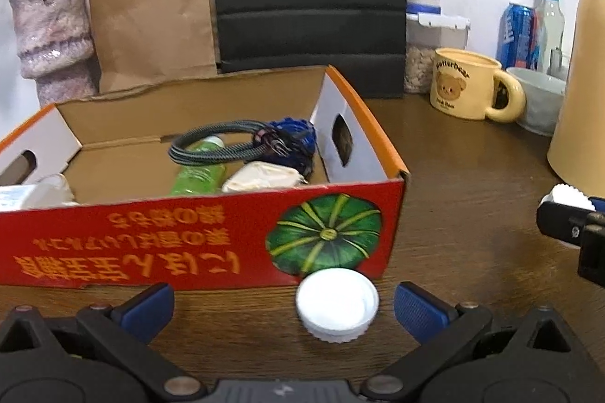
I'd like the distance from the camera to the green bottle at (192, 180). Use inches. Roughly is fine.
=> 9
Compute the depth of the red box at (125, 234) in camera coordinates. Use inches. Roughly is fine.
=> 6
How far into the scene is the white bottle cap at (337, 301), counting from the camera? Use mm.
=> 165
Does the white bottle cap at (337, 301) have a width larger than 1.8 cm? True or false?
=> True
